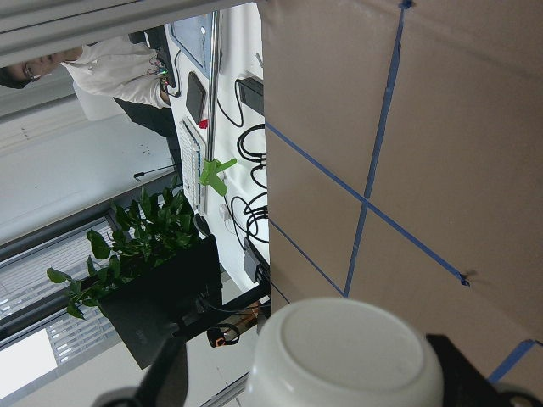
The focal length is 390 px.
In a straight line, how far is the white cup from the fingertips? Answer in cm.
5.2 centimeters

